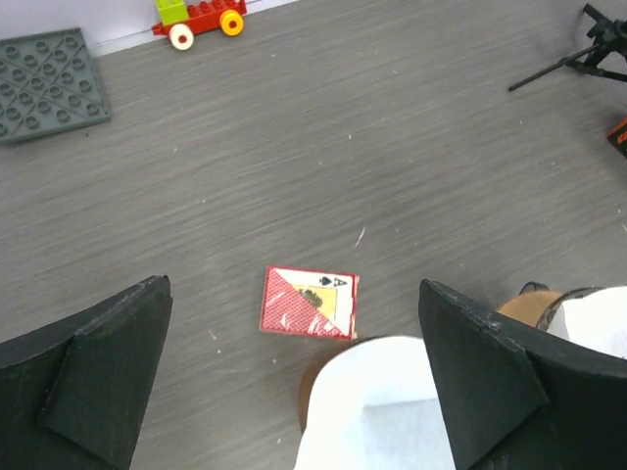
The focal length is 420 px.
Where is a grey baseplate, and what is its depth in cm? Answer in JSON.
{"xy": [33, 80], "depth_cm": 47.9}
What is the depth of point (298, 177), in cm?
48.1
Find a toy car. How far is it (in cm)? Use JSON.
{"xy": [189, 20], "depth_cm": 50.8}
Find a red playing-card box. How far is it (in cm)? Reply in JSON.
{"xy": [311, 298], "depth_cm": 42.1}
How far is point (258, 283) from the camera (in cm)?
44.4
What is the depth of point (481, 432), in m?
0.10
